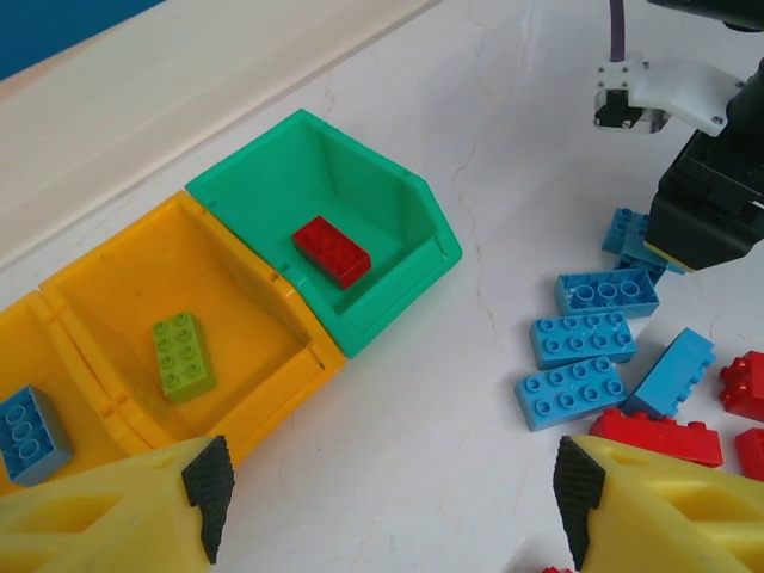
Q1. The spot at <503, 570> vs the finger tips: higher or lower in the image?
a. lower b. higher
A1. a. lower

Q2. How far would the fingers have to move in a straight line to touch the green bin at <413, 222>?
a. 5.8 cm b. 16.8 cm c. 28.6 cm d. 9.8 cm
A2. c. 28.6 cm

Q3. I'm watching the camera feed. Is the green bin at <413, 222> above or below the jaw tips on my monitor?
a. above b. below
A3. a. above

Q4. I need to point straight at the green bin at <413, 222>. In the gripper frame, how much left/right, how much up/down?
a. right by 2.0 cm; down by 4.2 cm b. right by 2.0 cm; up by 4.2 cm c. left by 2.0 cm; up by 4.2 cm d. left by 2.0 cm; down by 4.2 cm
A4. a. right by 2.0 cm; down by 4.2 cm

